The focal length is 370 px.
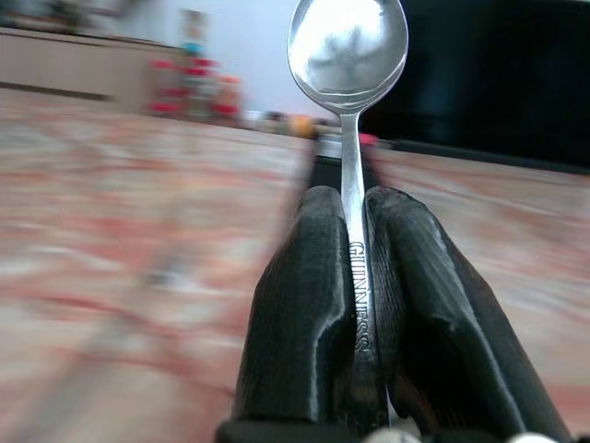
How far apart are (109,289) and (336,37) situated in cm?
23.0

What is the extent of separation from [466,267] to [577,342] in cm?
27.4

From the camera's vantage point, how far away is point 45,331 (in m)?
0.214

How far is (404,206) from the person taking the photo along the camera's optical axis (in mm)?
78

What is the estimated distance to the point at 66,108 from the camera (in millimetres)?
1181

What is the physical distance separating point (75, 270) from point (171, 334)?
0.366ft

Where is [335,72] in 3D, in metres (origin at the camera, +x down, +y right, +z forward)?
(-0.049, 0.014, 0.124)

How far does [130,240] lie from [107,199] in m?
0.128

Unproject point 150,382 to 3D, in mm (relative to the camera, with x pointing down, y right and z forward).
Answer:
(85, -74, 188)

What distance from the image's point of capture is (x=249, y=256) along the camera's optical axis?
336 millimetres

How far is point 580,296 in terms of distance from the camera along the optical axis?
1.079 feet

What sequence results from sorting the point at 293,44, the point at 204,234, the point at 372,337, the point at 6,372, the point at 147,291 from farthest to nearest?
the point at 204,234, the point at 147,291, the point at 6,372, the point at 293,44, the point at 372,337

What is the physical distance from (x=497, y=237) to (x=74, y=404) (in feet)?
1.518

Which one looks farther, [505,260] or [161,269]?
[505,260]

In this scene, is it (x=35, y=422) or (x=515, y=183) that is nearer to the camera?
(x=35, y=422)

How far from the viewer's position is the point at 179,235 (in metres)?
0.362

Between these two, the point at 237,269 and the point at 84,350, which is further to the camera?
the point at 237,269

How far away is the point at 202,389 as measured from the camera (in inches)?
7.40

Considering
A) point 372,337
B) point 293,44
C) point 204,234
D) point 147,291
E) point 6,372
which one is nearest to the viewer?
point 372,337

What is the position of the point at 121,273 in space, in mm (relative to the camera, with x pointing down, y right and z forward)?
(44, -133, 282)

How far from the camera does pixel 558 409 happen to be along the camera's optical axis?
20.1cm

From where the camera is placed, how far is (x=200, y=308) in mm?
252
